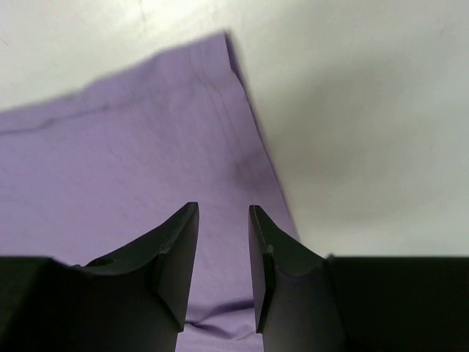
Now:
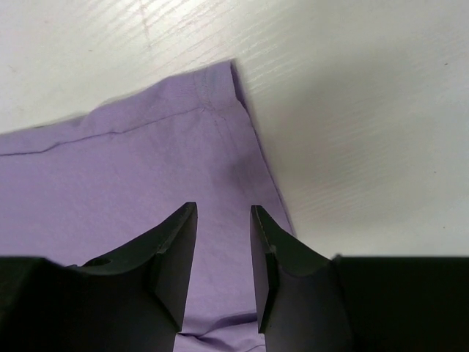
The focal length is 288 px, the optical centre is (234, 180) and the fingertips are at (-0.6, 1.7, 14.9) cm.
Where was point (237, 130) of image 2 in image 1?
[232, 104]
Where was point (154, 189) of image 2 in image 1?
[150, 169]
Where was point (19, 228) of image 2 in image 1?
[16, 213]
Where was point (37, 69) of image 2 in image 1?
[29, 42]
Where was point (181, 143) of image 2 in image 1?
[176, 119]
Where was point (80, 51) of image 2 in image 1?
[73, 23]
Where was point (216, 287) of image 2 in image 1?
[212, 272]
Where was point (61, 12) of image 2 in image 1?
out of view
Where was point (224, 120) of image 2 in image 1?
[219, 94]
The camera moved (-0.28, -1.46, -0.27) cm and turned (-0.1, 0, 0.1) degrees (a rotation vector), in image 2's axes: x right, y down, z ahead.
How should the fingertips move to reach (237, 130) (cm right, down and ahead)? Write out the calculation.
In image 1: (232, 104)
Lens distortion: small
With the camera's turn undone = (232, 104) rotated by (0.1, 0, -0.1) degrees = (232, 103)
Parallax in y = 103 - 130 = -27 px
Pixels from centre = 103 - 180 = -77 px
Depth = (focal length * move down - pixels from centre * move ahead) / parallax = (288 * (-1.46) - (-77) * (-0.27)) / (-27) = (-420.48 - 20.79) / (-27) = -441.27 / (-27) = 16.3 cm
Right of the camera = (x - centre x) * depth / focal length = (237 - 234) * 16.3 / 288 = 0.2 cm
Down from the camera = (y - centre y) * depth / focal length = (130 - 180) * 16.3 / 288 = -2.8 cm
Offset = (right, down, depth) - fingertips = (0.2, -2.8, 16.3) - (-0.6, 1.7, 14.9) = (0.8, -4.5, 1.4) cm
Between the fingers? no
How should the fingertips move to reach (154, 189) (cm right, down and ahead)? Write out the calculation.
In image 1: (150, 169)
Lens distortion: small
With the camera's turn undone = (150, 169) rotated by (0.1, 0, -0.1) degrees = (150, 169)
Parallax in y = 169 - 189 = -20 px
Pixels from centre = 169 - 180 = -11 px
Depth = (focal length * move down - pixels from centre * move ahead) / parallax = (288 * (-1.46) - (-11) * (-0.27)) / (-20) = (-420.48 - 2.97) / (-20) = -423.45 / (-20) = 21.2 cm
Right of the camera = (x - centre x) * depth / focal length = (154 - 234) * 21.2 / 288 = -5.9 cm
Down from the camera = (y - centre y) * depth / focal length = (189 - 180) * 21.2 / 288 = 0.7 cm
Offset = (right, down, depth) - fingertips = (-5.9, 0.7, 21.2) - (-0.6, 1.7, 14.9) = (-5.3, -1.0, 6.3) cm
Between the fingers? no
